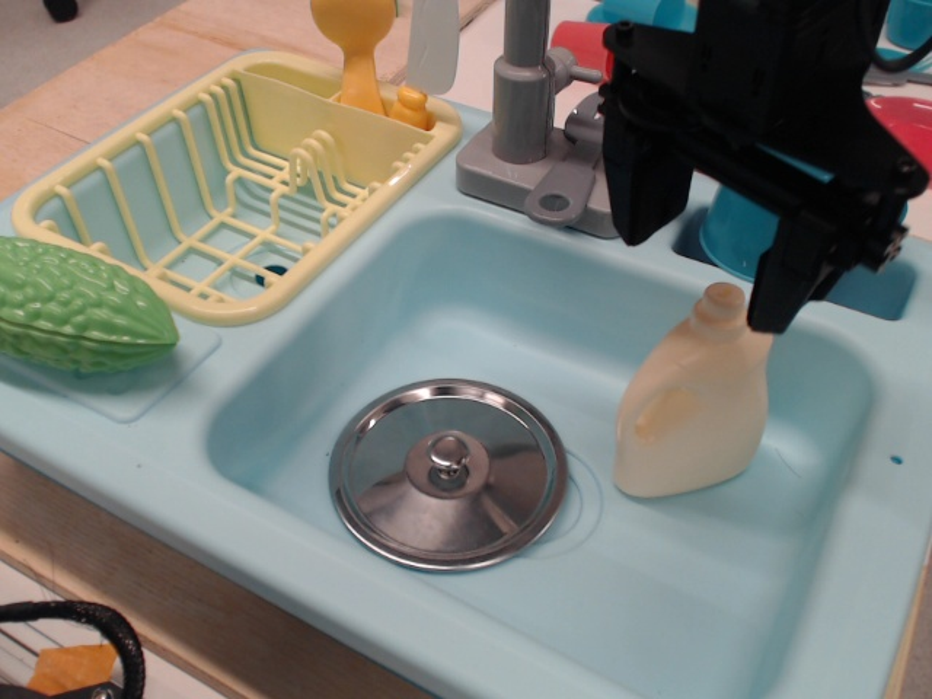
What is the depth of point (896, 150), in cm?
22.0
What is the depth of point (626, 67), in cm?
26.8
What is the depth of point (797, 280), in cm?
24.1
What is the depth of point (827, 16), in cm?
21.2
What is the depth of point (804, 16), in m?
0.205
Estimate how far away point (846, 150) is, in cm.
22.1
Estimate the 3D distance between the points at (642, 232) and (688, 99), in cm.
6.2
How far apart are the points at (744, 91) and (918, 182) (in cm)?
4.7
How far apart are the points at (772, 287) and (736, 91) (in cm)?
5.7
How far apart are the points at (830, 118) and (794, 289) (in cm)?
4.6
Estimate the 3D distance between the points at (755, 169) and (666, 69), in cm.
3.8
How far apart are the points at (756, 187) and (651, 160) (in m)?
0.038
